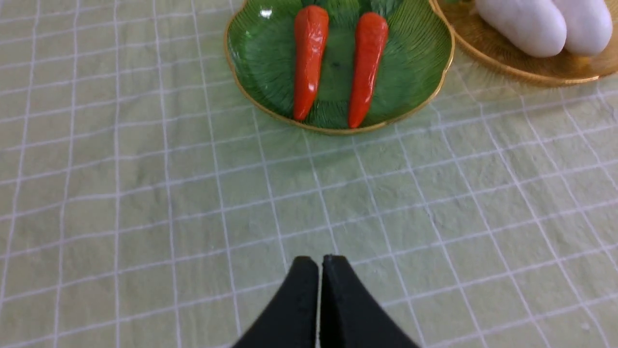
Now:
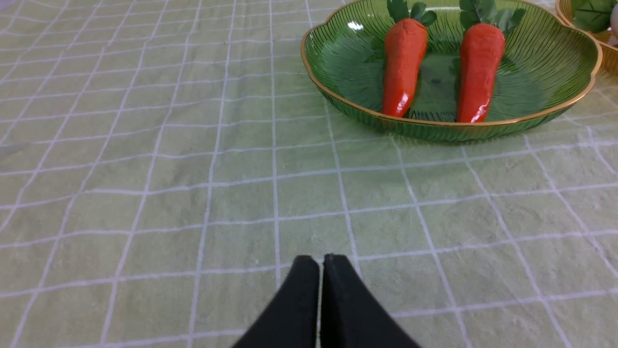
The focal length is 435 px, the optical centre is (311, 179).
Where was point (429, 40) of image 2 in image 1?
[333, 15]
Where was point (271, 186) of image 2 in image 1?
[215, 181]
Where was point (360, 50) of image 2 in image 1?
[275, 28]
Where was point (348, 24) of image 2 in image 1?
[262, 10]
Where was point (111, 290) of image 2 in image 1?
[114, 280]
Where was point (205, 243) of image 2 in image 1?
[174, 235]
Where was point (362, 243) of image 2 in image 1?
[283, 225]
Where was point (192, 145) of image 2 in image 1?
[145, 145]
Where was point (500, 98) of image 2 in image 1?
[383, 82]
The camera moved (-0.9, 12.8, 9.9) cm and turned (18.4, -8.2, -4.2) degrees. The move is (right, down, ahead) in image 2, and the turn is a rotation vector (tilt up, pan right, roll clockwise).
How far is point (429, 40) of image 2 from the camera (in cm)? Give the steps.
Match in image 1: (333, 15)
Lens distortion: small
Corrected for the turn = (333, 15) rotated by (-18.4, 8.2, 4.2) degrees = (400, 165)
Shift in y = 165 - 40 = 125 px
Pixels from centre = 165 - 179 = -14 px
Depth = (focal length * move down - pixels from centre * move ahead) / shift = (435 * 12.8 - (-14) * 9.9) / 125 = (5568 - (-138.6)) / 125 = 5706.6 / 125 = 45.7 cm
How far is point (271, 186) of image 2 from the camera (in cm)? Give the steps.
Match in image 1: (215, 181)
Lens distortion: small
Corrected for the turn = (215, 181) rotated by (-18.4, 8.2, 4.2) degrees = (271, 319)
Shift in y = 319 - 186 = 133 px
Pixels from centre = 319 - 179 = 140 px
Depth = (focal length * move down - pixels from centre * move ahead) / shift = (435 * 12.8 - 140 * 9.9) / 133 = (5568 - 1386) / 133 = 4182 / 133 = 31.4 cm
